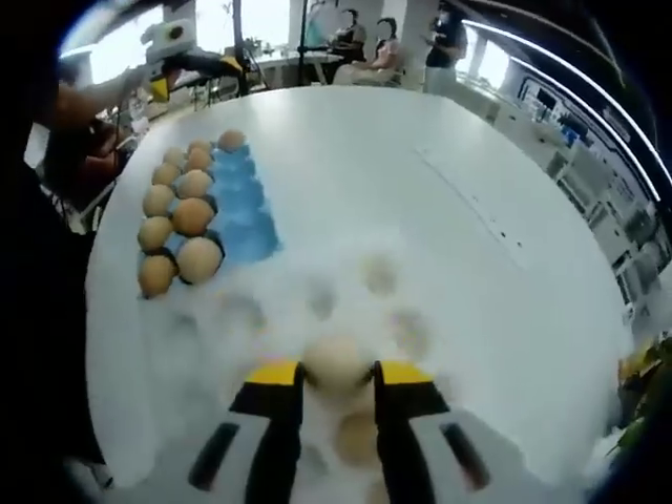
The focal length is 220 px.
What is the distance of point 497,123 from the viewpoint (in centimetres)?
165.5

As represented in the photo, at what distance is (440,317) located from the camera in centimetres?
15.1

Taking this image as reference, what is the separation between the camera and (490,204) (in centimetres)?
27.7

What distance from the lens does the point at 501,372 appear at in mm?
145

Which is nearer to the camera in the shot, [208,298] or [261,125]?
[208,298]

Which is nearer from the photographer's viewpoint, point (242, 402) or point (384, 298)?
point (242, 402)

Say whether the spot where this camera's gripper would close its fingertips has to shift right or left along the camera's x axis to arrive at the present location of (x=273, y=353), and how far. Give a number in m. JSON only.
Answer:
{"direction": "left", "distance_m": 0.052}

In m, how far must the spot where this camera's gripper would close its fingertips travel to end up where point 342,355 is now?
0.026

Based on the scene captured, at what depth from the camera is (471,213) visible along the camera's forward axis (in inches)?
10.09

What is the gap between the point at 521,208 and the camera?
0.292 m

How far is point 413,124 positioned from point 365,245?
1.324 ft

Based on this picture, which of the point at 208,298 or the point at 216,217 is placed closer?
the point at 208,298

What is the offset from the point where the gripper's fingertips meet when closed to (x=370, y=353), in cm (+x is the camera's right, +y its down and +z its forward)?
(0.7, 0.0, -0.8)

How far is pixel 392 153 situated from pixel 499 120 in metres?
2.554

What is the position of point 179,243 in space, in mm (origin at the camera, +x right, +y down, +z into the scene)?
(-138, -14, 154)

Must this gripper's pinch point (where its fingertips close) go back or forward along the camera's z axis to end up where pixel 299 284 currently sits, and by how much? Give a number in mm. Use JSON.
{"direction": "forward", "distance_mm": 22}

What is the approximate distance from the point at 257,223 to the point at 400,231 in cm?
14.0

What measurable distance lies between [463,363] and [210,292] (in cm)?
20.9

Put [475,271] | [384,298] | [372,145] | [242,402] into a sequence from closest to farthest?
[242,402]
[384,298]
[475,271]
[372,145]

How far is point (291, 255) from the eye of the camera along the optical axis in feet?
0.535

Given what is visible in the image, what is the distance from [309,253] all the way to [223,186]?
12.2 centimetres

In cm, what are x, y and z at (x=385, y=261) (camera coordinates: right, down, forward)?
(3.7, 0.3, 17.1)

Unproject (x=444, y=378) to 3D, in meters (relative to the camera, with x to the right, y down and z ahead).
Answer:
(0.075, 0.085, 0.126)

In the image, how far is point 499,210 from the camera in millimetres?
272

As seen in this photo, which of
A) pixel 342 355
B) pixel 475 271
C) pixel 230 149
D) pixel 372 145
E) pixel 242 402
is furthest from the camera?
pixel 372 145

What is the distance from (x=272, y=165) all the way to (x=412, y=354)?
0.888 feet

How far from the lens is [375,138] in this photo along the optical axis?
0.340 m
